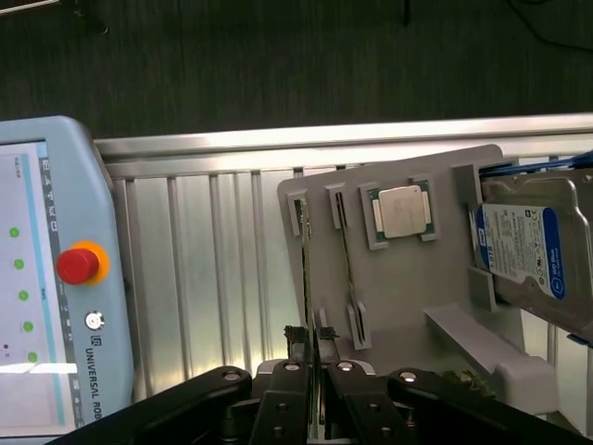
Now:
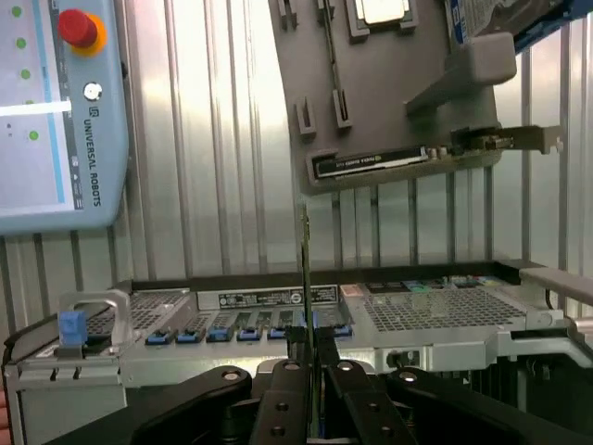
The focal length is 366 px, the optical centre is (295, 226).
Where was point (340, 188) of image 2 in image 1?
hidden
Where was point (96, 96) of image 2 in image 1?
[99, 326]
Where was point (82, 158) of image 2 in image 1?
[84, 386]
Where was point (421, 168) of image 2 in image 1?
hidden
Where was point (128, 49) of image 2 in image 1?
[131, 250]
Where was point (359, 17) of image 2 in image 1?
[378, 230]
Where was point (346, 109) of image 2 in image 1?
[363, 331]
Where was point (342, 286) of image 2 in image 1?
out of view
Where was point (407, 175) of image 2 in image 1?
hidden
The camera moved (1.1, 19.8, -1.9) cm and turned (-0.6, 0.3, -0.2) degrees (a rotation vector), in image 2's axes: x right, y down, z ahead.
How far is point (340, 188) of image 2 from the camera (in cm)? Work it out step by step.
Same point in image 1: hidden, so can't triangulate
Estimated depth ≈ 37.2 cm
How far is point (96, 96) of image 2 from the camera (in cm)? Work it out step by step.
Same point in image 1: (99, 326)
Lens distortion: small
Corrected for the turn = (99, 326) rotated by (0.6, -0.3, 0.2) degrees = (97, 321)
Shift in y = 321 - 96 = 225 px
Pixels from centre = 321 - 226 = 95 px
Depth = (focal length · move down - pixels from centre · move ahead) / shift = (366 · 19.8 - 95 · (-1.9)) / 225 = (7246.8 - (-180.5)) / 225 = 7427.3 / 225 = 33.0 cm
